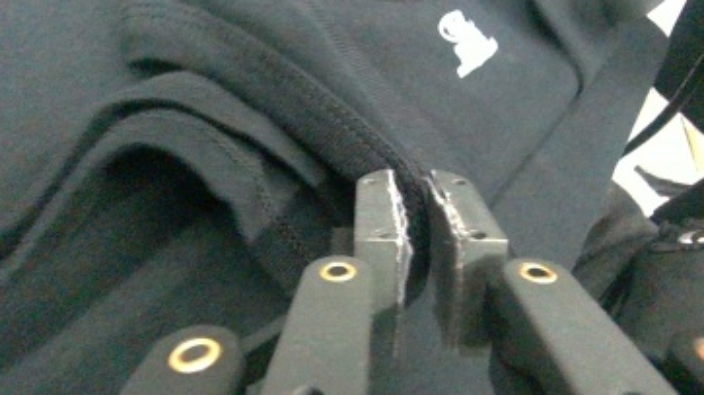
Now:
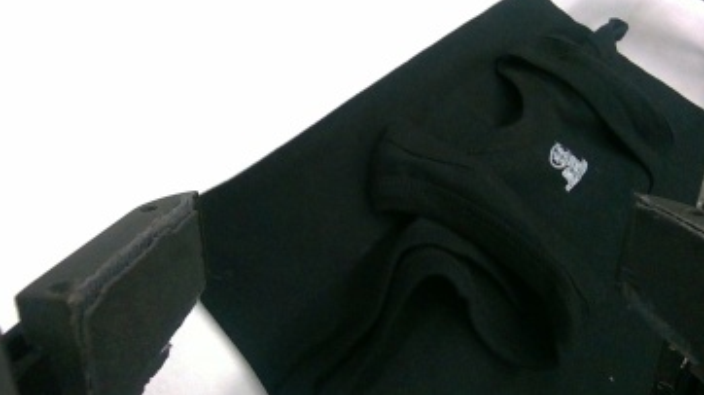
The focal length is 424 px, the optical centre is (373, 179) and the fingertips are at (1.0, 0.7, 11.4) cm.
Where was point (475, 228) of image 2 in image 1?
[270, 89]
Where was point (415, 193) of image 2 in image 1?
[180, 28]
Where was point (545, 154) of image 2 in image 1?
[434, 19]
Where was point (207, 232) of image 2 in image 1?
out of view
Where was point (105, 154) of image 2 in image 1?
out of view
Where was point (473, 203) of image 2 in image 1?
[270, 46]
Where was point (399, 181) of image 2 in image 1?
[158, 8]
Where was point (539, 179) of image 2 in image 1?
[415, 48]
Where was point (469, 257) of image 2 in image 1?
[252, 137]
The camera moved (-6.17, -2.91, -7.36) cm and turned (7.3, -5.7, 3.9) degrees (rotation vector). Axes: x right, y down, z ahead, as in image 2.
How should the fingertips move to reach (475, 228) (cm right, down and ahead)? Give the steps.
Match in image 1: (270, 89)
Lens distortion: small
With the camera's turn undone = (270, 89) rotated by (-7.3, 5.7, -3.9) degrees = (311, 151)
Disparity in x = 311 - 475 = -164 px
Pixels from centre = 311 - 373 = -62 px
Depth = (focal length × move right - pixels from centre × move ahead) / disparity = (424 × (-6.17) - (-62) × (-7.36)) / (-164) = (-2616.08 - 456.32) / (-164) = -3072.4 / (-164) = 18.7 cm
Right of the camera = (x - centre x) × depth / focal length = (475 - 373) × 18.7 / 424 = 4.5 cm
Down from the camera = (y - centre y) × depth / focal length = (228 - 179) × 18.7 / 424 = 2.2 cm
Offset = (right, down, depth) - fingertips = (4.5, 2.2, 18.7) - (1.0, 0.7, 11.4) = (3.5, 1.5, 7.3) cm
Between the fingers? no
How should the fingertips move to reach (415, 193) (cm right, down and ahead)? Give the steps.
Match in image 1: (180, 28)
Lens distortion: small
With the camera's turn undone = (180, 28) rotated by (-7.3, 5.7, -3.9) degrees = (227, 102)
Disparity in x = 227 - 415 = -188 px
Pixels from centre = 227 - 373 = -146 px
Depth = (focal length × move right - pixels from centre × move ahead) / disparity = (424 × (-6.17) - (-146) × (-7.36)) / (-188) = (-2616.08 - 1074.56) / (-188) = -3690.64 / (-188) = 19.6 cm
Right of the camera = (x - centre x) × depth / focal length = (415 - 373) × 19.6 / 424 = 1.9 cm
Down from the camera = (y - centre y) × depth / focal length = (193 - 179) × 19.6 / 424 = 0.6 cm
Offset = (right, down, depth) - fingertips = (1.9, 0.6, 19.6) - (1.0, 0.7, 11.4) = (0.9, -0.1, 8.2) cm
Between the fingers? no
